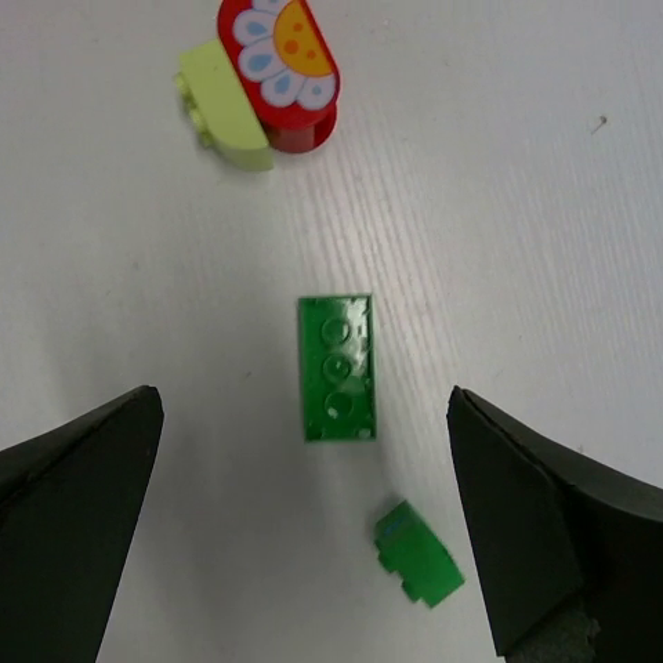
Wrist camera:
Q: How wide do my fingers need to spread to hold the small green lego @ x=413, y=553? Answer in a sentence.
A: From the image, the width of the small green lego @ x=413, y=553 is estimated at 2.2 cm.
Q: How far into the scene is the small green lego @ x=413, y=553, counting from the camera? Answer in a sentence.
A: The small green lego @ x=413, y=553 sits 22.1 cm from the camera.
